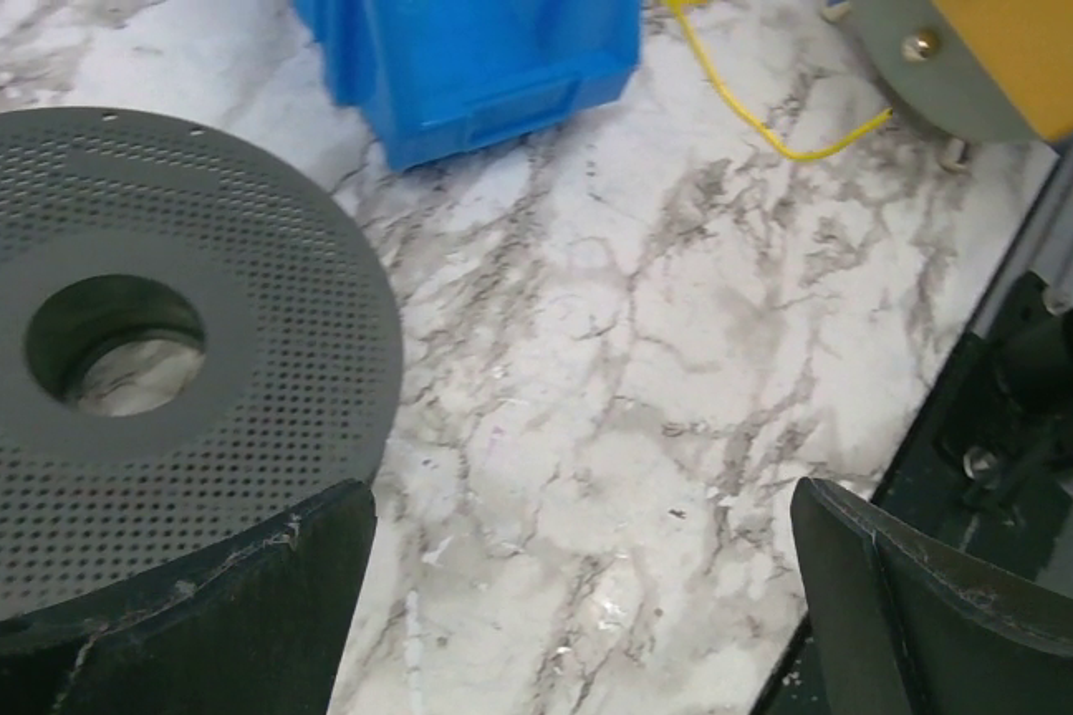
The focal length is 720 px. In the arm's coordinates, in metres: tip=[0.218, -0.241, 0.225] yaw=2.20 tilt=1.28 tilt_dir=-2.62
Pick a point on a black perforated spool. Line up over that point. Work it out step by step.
Black perforated spool: at (70, 197)
Where the gripper would land: (442, 608)
Error right in the picture ≈ -0.159 m
Error up in the picture ≈ 0.135 m
Picture right, in the arm's axes = (cos(yaw), sin(yaw)) = (cos(2.20), sin(2.20)) = (-0.589, 0.808)
Picture up, in the arm's axes = (-sin(yaw), cos(yaw)) = (-0.808, -0.589)
Move = error right × picture right + error up × picture up = -0.159 × (-0.589, 0.808) + 0.135 × (-0.808, -0.589) = (-0.015, -0.208) m
New position = tip + move = (0.218, -0.241) + (-0.015, -0.208) = (0.203, -0.449) m
Distance to move = √((-0.015)² + (-0.208)²) = 0.209 m
Lined up already (within 0.02 m)? 0.209 ≥ 0.02, so no
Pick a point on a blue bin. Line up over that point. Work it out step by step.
Blue bin: at (431, 57)
Where the gripper would land: (442, 608)
Error right in the picture ≈ -0.037 m
Error up in the picture ≈ 0.308 m
Picture right, in the arm's axes = (cos(yaw), sin(yaw)) = (cos(2.20), sin(2.20)) = (-0.589, 0.808)
Picture up, in the arm's axes = (-sin(yaw), cos(yaw)) = (-0.808, -0.589)
Move = error right × picture right + error up × picture up = -0.037 × (-0.589, 0.808) + 0.308 × (-0.808, -0.589) = (-0.227, -0.211) m
New position = tip + move = (0.218, -0.241) + (-0.227, -0.211) = (-0.009, -0.452) m
Distance to move = √((-0.227)² + (-0.211)²) = 0.310 m
Lined up already (within 0.02 m)? 0.310 ≥ 0.02, so no
